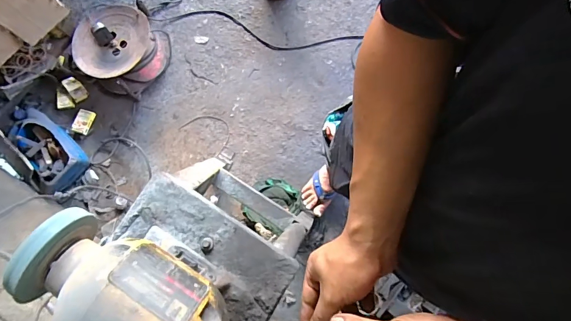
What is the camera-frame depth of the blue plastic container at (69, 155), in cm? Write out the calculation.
Edges: (19, 107), (68, 189)
Physical size across the view: about 35.2 cm
Apparent size = sqrt((68 - 19)^2 + (189 - 107)^2) = 96 px
Focal length: about 360 px
Distance = focal length * physical size / apparent size = 360 * 35.2 / 96 = 132.0 cm
